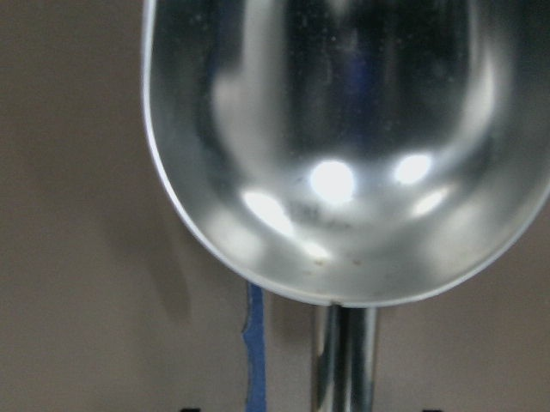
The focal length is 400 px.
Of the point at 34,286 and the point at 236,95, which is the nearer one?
the point at 236,95

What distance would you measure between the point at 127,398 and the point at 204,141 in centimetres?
13.5

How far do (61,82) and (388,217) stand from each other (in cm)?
11.3

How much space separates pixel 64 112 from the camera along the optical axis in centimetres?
13.2

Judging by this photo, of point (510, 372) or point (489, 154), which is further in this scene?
point (510, 372)

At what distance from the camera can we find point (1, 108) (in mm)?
131

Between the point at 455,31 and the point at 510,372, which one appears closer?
the point at 455,31

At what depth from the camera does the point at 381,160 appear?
0.125 metres

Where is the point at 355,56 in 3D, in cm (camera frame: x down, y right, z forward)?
(-4.5, 2.4, 12.1)

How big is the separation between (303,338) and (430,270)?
7.5cm

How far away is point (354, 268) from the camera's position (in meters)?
0.118

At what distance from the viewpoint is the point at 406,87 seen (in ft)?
0.403

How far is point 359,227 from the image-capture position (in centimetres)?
12.3

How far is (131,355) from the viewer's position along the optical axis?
0.174m

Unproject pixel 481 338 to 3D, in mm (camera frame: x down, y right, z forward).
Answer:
(59, 90, 174)

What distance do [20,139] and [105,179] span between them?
30 millimetres

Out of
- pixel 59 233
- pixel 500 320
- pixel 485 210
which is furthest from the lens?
pixel 500 320

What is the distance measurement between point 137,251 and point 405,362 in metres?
0.126

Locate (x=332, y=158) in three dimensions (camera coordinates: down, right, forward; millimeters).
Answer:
(-15, 18, 125)

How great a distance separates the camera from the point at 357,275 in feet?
0.383

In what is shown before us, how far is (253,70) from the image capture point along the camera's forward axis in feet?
0.394

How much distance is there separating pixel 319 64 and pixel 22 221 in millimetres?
121

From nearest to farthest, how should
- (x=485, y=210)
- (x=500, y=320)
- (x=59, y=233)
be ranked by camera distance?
(x=485, y=210) < (x=59, y=233) < (x=500, y=320)
